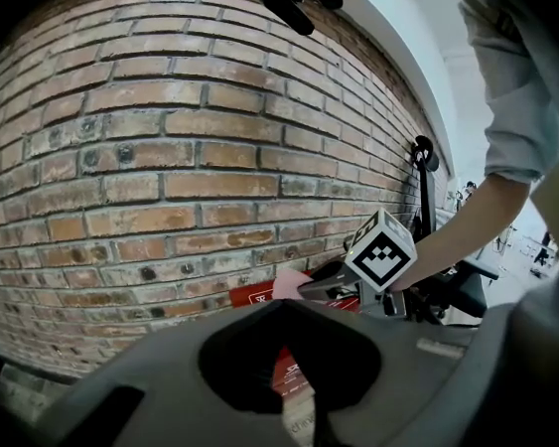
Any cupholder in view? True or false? false
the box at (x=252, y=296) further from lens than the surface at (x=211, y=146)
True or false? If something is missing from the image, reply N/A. true
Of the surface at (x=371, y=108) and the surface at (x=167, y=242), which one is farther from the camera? the surface at (x=371, y=108)
